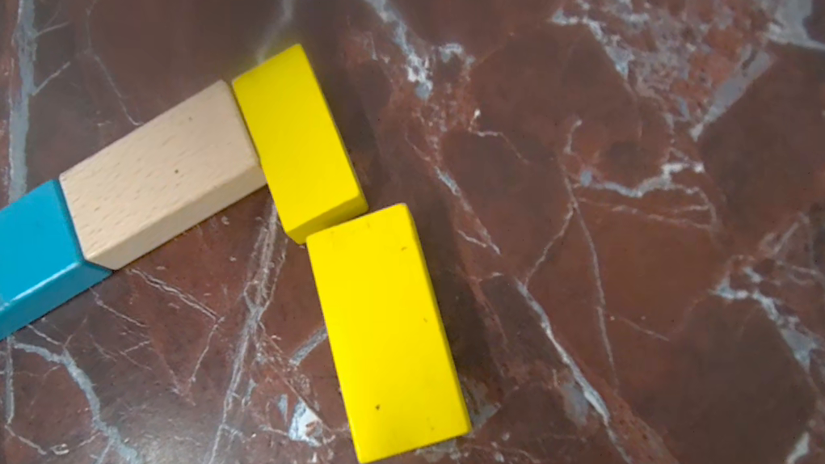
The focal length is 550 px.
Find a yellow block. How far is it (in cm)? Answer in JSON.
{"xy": [401, 389], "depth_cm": 14.2}
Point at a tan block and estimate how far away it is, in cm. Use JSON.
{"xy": [179, 166], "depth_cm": 16.2}
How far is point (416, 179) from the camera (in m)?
0.17
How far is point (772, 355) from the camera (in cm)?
14.3
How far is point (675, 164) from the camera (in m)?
0.15
